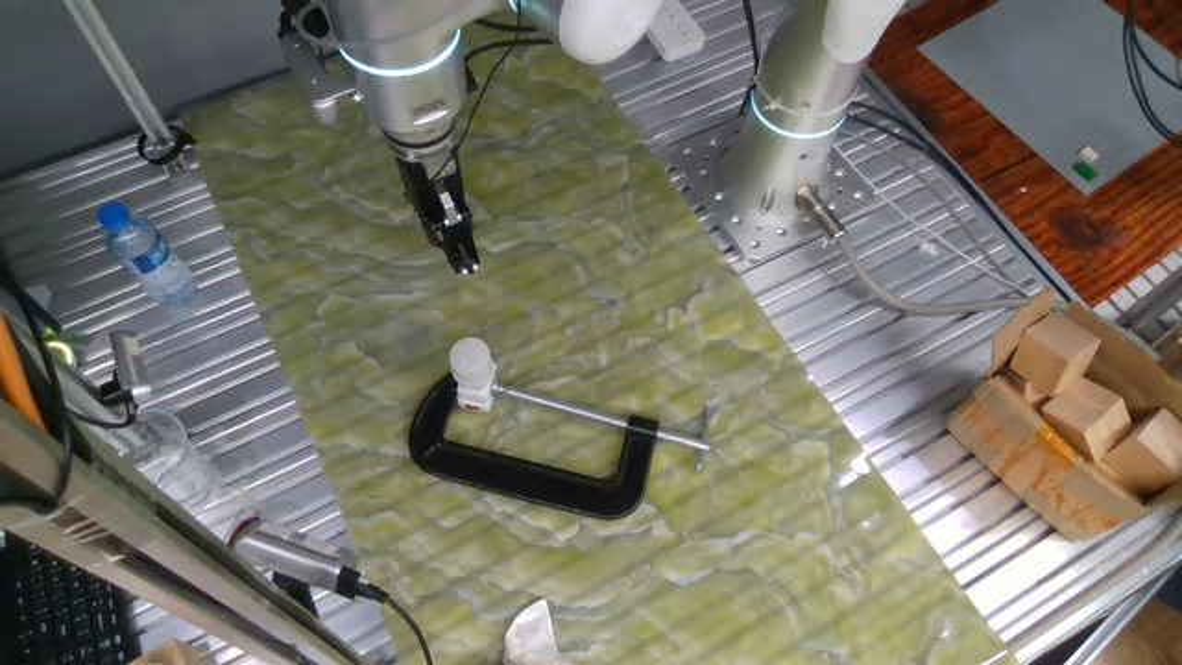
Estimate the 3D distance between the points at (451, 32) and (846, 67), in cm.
51.1
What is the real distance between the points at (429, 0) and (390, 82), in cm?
8.8
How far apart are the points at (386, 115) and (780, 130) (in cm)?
55.3
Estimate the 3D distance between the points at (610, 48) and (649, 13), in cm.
4.1
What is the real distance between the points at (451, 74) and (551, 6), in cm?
12.7
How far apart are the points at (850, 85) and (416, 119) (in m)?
0.56
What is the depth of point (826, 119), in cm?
105.9
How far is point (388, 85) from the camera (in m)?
0.70
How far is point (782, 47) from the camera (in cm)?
100.0
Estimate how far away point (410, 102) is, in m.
0.71
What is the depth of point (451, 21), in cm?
67.3
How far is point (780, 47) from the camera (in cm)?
100.3
